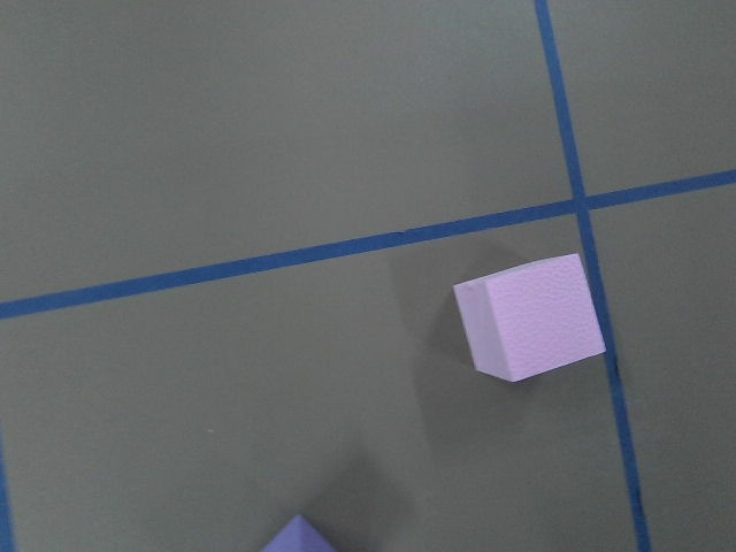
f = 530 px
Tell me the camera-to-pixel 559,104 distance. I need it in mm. 386 mm
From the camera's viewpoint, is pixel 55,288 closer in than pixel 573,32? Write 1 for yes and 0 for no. 1
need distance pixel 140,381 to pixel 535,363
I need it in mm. 242 mm
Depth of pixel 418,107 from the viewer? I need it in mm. 370 mm
